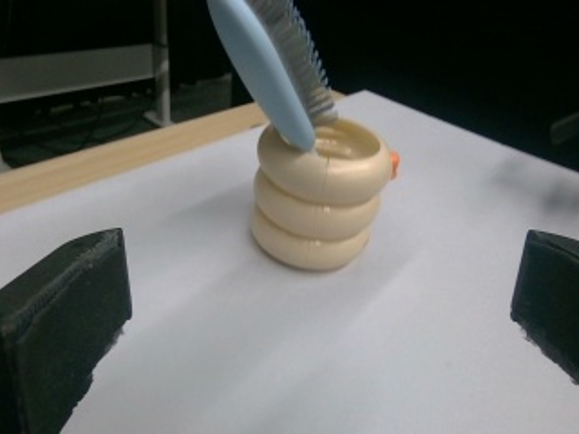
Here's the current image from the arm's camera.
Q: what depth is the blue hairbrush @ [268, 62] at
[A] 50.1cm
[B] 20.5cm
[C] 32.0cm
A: B
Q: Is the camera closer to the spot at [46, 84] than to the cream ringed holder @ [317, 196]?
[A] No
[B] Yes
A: A
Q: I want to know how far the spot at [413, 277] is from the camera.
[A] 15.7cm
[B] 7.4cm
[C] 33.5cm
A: C
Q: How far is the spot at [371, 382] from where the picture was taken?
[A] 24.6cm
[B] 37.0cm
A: A
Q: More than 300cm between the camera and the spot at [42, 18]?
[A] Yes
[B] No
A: B
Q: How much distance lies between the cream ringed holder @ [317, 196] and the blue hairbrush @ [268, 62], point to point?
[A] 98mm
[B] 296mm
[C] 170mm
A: A
